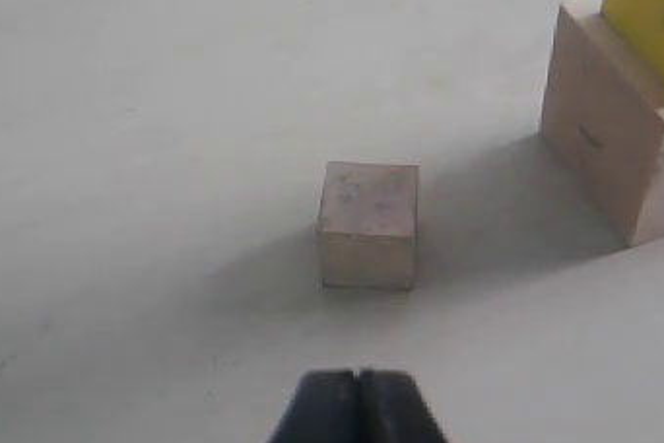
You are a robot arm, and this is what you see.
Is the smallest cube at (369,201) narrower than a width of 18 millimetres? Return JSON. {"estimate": false}
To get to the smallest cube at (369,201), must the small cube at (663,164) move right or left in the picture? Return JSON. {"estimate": "left"}
